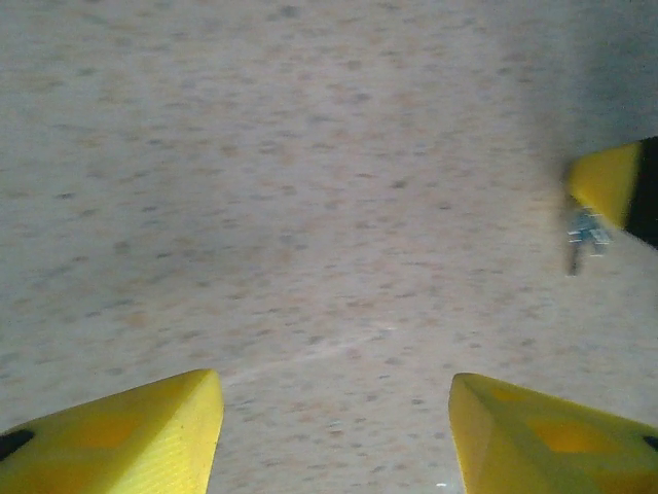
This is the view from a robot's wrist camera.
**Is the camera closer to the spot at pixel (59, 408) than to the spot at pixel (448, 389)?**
Yes

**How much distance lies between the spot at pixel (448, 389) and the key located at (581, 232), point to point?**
About 0.106 m

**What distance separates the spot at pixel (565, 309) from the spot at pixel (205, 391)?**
About 0.196 m

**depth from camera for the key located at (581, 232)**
About 0.204 m

